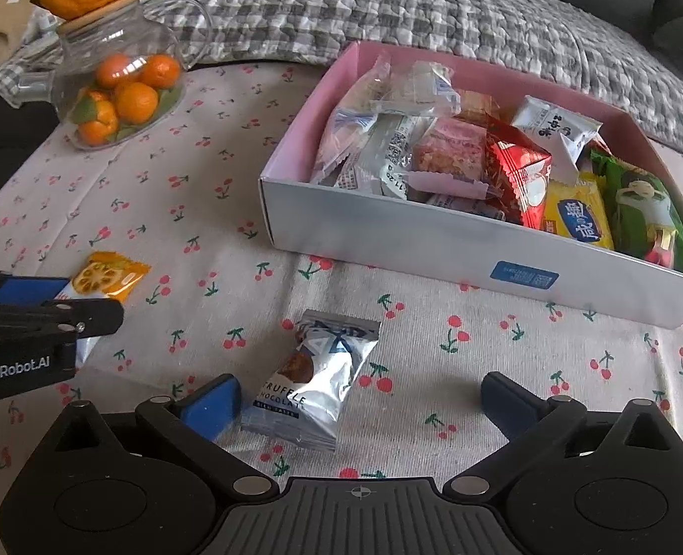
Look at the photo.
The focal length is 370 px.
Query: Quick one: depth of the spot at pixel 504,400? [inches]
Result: approx. 4.1 inches
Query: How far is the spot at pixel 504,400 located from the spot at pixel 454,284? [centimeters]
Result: approx. 7.8 centimeters
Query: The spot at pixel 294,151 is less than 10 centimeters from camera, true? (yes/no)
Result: no
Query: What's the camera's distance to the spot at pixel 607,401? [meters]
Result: approx. 0.136 meters
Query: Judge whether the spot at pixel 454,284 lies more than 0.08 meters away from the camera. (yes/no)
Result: yes
